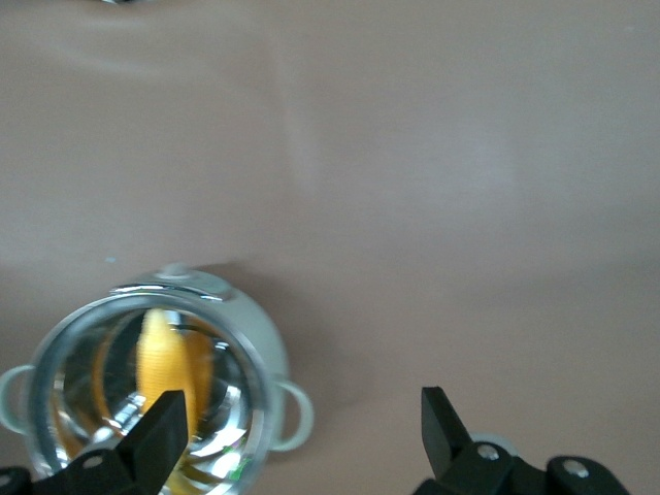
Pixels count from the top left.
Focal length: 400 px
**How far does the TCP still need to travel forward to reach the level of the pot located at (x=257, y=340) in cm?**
22.8

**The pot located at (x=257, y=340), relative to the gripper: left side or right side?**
left

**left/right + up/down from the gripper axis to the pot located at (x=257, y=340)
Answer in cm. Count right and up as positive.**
-6.2, -5.8

